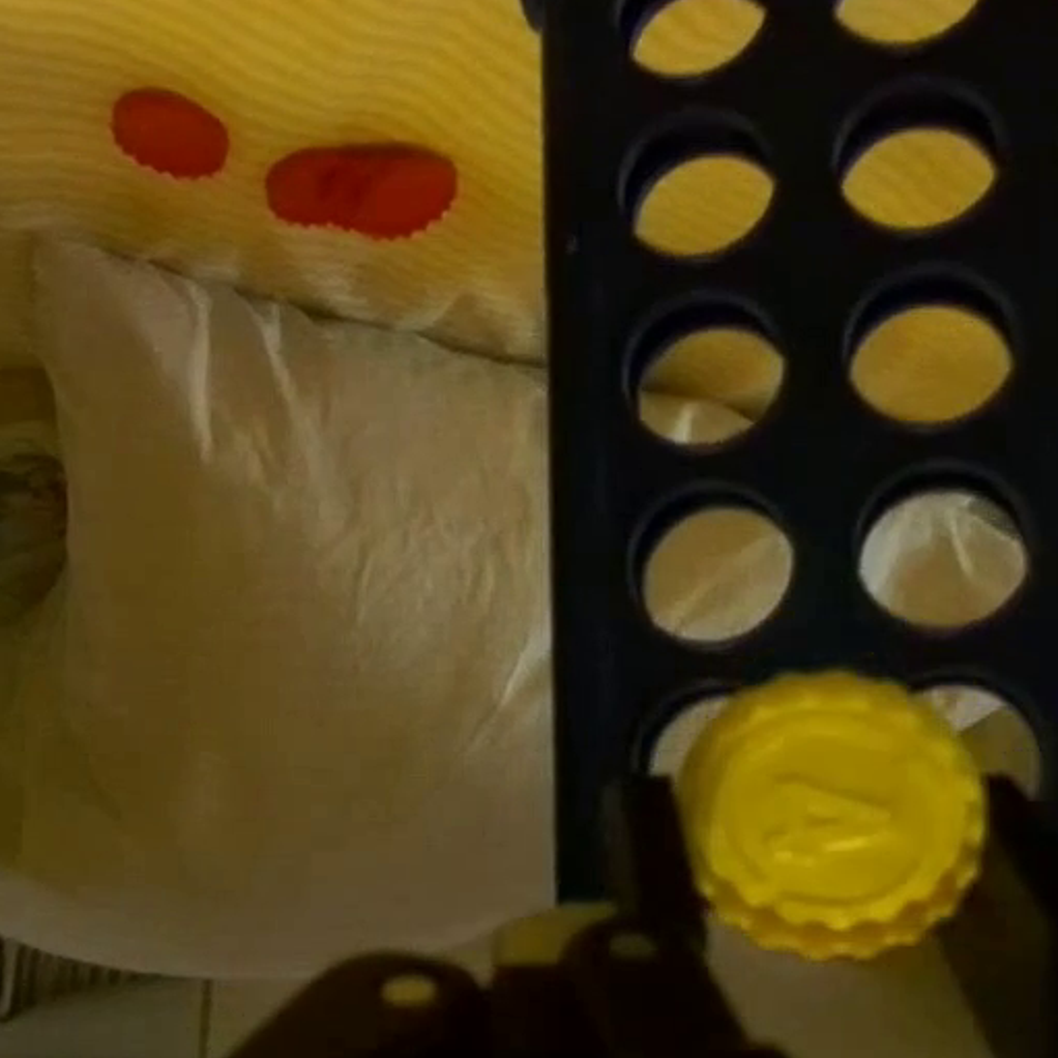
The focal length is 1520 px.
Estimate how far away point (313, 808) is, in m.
0.556
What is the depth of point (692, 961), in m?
0.125
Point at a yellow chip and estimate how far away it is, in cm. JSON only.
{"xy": [833, 785], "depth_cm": 16.2}
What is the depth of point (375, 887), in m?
0.609
